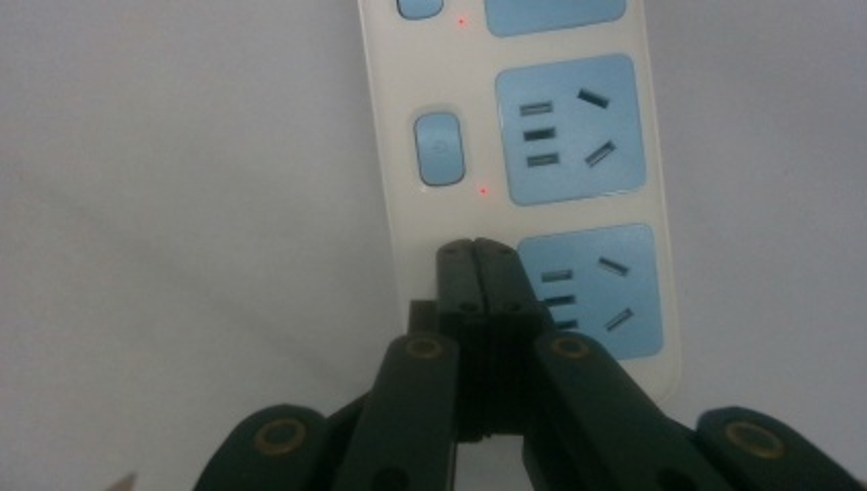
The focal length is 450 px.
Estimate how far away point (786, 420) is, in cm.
14.4
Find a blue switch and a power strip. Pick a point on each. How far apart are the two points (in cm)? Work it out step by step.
Blue switch: at (438, 127), depth ≈ 11.2 cm
Power strip: at (514, 91), depth ≈ 11.1 cm
Offset in the image plane ≈ 2.1 cm
Depth offset = 11.2 - 11.1 = 0.1 cm
Distance = √(offset in the image plane² + depth offset²) = √(2.1² + 0.1²) = 2.1 cm
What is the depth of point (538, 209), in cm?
11.2
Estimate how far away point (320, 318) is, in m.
0.147
